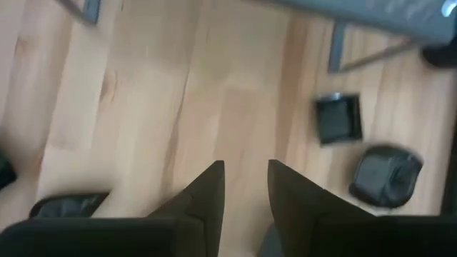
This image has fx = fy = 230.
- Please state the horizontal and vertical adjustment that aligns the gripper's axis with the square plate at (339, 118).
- 13.5 cm to the right; 3.6 cm down.
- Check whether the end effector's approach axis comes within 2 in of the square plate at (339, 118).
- No.
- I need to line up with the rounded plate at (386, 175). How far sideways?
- 19.2 cm to the right.
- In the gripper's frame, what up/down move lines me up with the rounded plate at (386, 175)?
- 10.1 cm down.
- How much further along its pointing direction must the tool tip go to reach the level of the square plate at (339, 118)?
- 19.0 cm.
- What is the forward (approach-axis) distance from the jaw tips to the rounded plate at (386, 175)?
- 15.6 cm.
